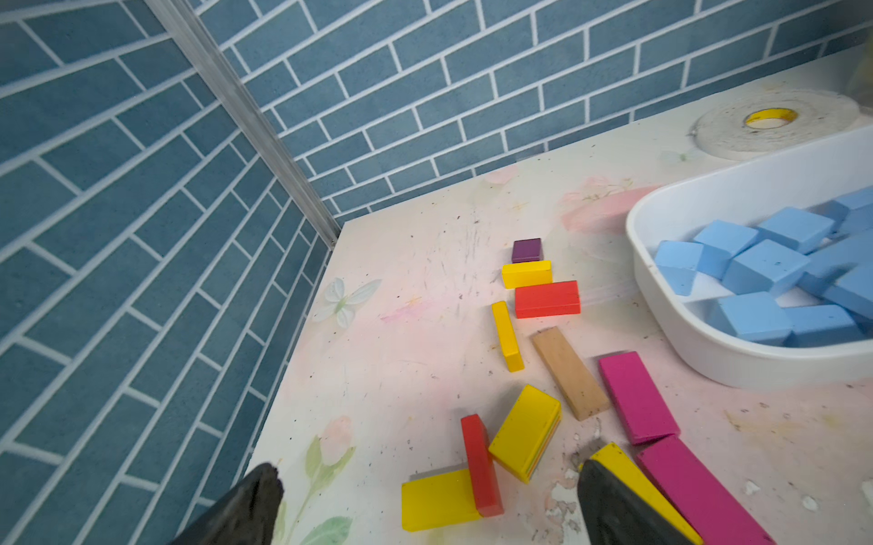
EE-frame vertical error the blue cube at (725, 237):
12 mm up.
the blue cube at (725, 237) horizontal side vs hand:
Right.
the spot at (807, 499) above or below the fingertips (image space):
Below.
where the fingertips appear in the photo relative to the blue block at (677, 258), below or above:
Below.
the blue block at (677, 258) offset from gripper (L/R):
212 mm to the right.
